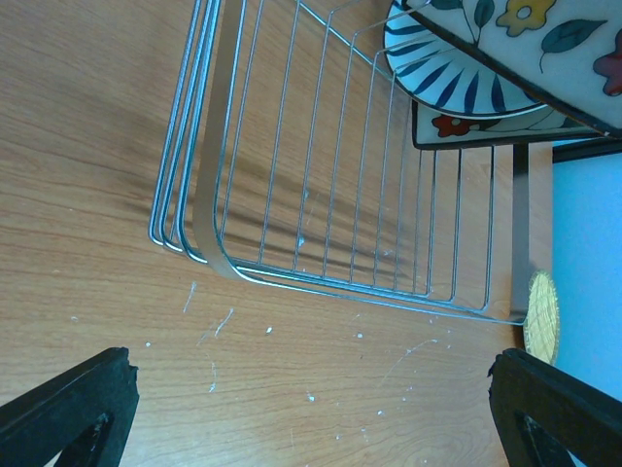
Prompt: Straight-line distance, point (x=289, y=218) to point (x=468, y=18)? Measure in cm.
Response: 20.3 centimeters

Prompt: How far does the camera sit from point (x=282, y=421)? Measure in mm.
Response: 276 millimeters

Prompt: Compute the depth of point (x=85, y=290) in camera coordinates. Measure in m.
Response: 0.195 meters

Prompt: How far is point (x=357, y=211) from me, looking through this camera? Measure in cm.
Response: 34.7 centimeters

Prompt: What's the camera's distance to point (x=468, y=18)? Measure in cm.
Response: 28.4 centimeters

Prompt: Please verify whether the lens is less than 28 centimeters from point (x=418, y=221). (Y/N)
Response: N

